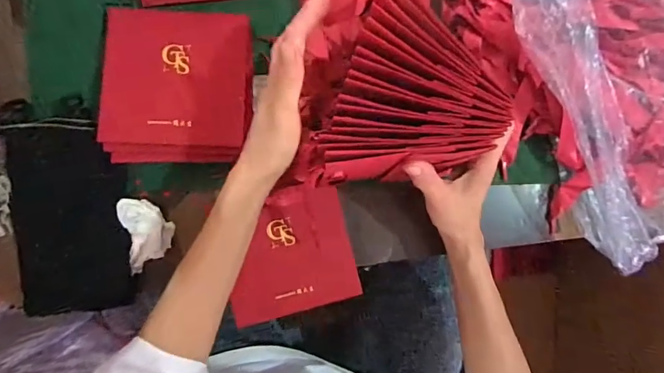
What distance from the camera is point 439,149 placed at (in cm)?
35.7

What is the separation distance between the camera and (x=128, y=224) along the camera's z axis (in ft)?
1.522

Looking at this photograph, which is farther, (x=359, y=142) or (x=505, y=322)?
(x=505, y=322)

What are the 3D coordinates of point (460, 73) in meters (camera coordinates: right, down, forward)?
(0.103, -0.090, 0.359)

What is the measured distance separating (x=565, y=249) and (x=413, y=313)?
374 millimetres

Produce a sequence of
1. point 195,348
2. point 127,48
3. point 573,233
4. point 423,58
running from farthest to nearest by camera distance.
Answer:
point 573,233 → point 127,48 → point 195,348 → point 423,58

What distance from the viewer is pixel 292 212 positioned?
479 millimetres

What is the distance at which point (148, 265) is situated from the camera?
0.508m

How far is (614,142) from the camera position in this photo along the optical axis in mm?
440

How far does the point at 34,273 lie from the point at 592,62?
1.946 feet

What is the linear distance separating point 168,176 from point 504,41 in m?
0.378

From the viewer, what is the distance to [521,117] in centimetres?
49.2

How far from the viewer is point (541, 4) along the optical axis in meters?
0.418

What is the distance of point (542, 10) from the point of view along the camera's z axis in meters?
0.418

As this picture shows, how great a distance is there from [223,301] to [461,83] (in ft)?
0.918

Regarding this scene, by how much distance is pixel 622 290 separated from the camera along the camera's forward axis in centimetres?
69.9

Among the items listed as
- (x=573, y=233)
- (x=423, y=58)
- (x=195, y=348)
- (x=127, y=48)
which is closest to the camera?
(x=423, y=58)

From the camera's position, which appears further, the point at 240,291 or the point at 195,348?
the point at 240,291

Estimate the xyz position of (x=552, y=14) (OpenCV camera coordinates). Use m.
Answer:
(0.203, -0.157, 0.411)

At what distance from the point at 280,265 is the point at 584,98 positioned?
34.1cm

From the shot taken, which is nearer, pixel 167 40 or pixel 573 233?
pixel 167 40

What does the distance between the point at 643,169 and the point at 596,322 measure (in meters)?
0.383

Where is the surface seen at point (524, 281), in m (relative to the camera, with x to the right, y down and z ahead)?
(0.358, 0.177, 0.836)
